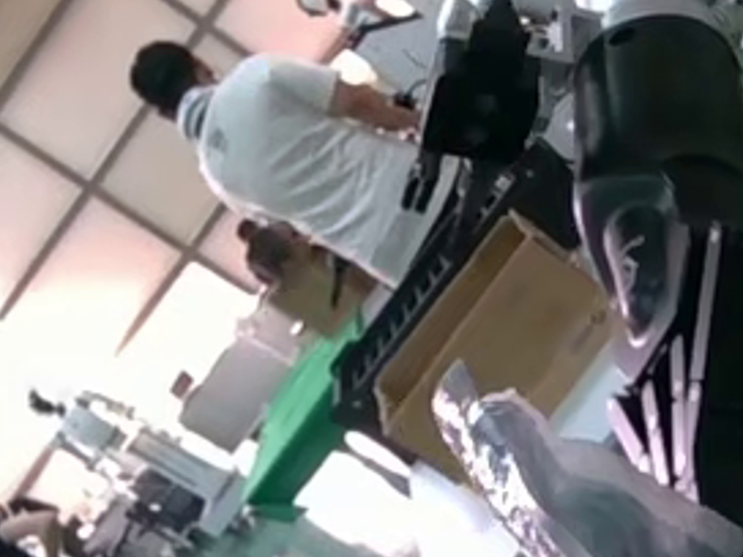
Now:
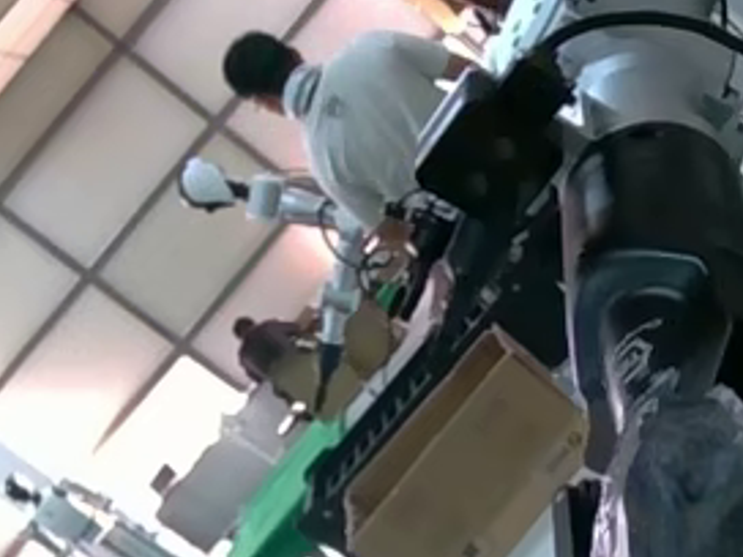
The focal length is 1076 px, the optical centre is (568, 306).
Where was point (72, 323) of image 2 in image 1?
[78, 236]
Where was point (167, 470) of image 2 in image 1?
[185, 377]
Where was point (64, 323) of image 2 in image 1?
[70, 236]
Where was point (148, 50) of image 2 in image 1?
out of view
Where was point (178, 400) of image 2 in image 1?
[191, 305]
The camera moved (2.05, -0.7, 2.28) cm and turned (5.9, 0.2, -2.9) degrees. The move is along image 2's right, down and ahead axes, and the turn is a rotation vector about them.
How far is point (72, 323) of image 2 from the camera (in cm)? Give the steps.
Match in image 1: (78, 236)
Lens distortion: small
Corrected for the turn = (78, 236) rotated by (-5.9, -0.2, 2.9) degrees = (76, 322)
Disparity in x = 76 - 72 = 4 px, too small to triangulate
Estimated depth ≈ 637.5 cm
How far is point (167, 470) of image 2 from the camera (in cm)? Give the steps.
Match in image 1: (185, 377)
Lens distortion: small
Corrected for the turn = (185, 377) rotated by (-5.9, -0.2, 2.9) degrees = (170, 470)
Disparity in x = 170 - 167 = 3 px, too small to triangulate
Estimated depth ≈ 640.5 cm
